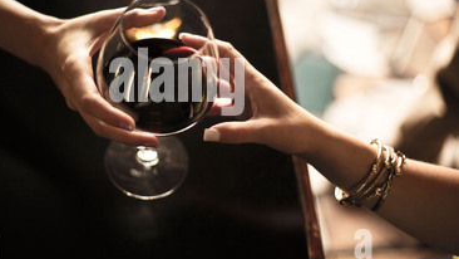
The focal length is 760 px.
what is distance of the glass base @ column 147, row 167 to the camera 720 millimeters.
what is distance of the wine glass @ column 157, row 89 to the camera 612 millimeters.
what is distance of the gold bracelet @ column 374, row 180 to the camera 687 millimeters.
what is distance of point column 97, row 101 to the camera 629 millimeters.
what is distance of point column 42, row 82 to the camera 738 millimeters.
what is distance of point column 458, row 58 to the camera 920 millimeters.
